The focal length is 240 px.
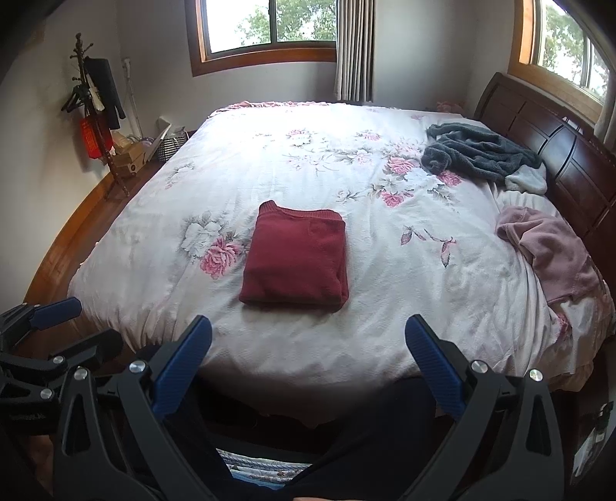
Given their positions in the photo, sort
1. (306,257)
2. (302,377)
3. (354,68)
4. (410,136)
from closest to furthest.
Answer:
(302,377), (306,257), (410,136), (354,68)

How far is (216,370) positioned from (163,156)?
2.307 meters

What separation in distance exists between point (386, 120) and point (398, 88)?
0.712 m

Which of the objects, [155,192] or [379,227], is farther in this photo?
[155,192]

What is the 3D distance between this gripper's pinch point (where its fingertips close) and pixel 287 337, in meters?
0.341

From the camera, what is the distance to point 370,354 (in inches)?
15.90

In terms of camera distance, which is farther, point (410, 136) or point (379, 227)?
point (410, 136)

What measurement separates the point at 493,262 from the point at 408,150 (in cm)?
60.8

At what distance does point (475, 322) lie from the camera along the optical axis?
1.336 feet

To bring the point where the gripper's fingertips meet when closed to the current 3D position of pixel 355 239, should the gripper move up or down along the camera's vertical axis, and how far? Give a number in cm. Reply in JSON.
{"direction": "up", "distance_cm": 7.6}

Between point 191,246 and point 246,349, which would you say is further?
point 191,246

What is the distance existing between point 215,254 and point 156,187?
20.93 inches

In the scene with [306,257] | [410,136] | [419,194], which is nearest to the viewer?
[306,257]

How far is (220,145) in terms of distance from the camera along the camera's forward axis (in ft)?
3.295

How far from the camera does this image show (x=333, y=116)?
44.89 inches

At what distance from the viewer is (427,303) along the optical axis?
45.2 centimetres

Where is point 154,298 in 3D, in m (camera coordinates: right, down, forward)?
(-0.381, 0.108, 0.516)

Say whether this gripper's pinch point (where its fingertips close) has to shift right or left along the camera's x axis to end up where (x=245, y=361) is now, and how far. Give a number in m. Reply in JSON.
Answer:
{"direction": "left", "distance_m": 0.118}

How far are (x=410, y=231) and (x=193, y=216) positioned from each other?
0.641 metres

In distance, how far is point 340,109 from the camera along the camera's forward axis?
47.74 inches

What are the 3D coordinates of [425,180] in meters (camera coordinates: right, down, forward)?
(0.419, -0.261, 0.731)

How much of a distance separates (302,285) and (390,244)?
24.6cm

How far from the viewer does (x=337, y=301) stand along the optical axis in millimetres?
472

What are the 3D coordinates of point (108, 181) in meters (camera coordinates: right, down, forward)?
(-2.292, -0.863, 1.996)

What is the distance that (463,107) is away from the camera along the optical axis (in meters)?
1.402

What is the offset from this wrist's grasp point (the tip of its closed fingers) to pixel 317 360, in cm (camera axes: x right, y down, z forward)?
(2.1, 15.6, 28.3)

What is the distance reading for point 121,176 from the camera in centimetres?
200.6
